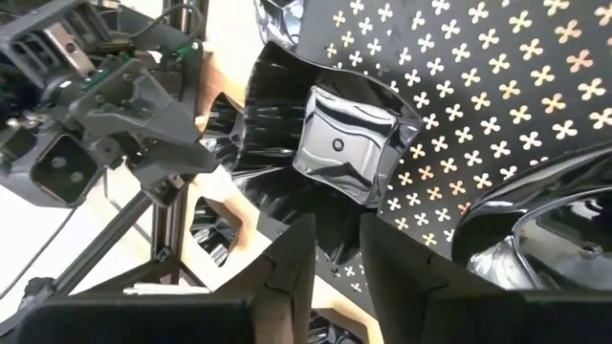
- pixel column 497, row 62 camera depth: 12.3 centimetres.
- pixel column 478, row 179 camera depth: 13.7 centimetres.
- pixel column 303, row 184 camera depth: 17.9 centimetres.
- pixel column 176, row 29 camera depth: 41.0 centimetres.
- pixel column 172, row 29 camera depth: 40.7 centimetres.
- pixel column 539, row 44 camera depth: 11.5 centimetres.
